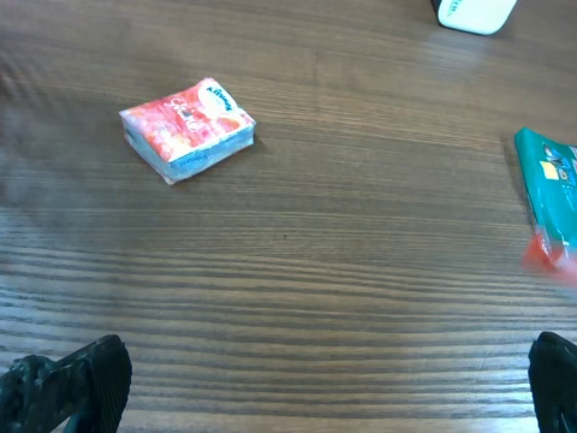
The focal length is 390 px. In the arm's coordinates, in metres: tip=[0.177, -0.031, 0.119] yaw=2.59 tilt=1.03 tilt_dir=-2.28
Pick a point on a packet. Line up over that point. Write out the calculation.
Packet: pixel (188, 128)
Spot straight below the gripper: (266, 409)
Offset right in the picture ≈ -0.070 m
Offset up in the picture ≈ 0.159 m
Picture right, in the arm's axes = (cos(yaw), sin(yaw)) = (cos(2.59), sin(2.59)) = (-0.852, 0.524)
Picture up, in the arm's axes = (-sin(yaw), cos(yaw)) = (-0.524, -0.852)
Move = offset right × picture right + offset up × picture up = -0.070 × (-0.852, 0.524) + 0.159 × (-0.524, -0.852) = (-0.024, -0.172) m
Goal = tip + move = (0.177, -0.031) + (-0.024, -0.172) = (0.153, -0.203) m
Length of the move = √((-0.024)² + (-0.172)²) = 0.174 m
Lined up already (within 0.02 m)? 0.174 ≥ 0.02, so no
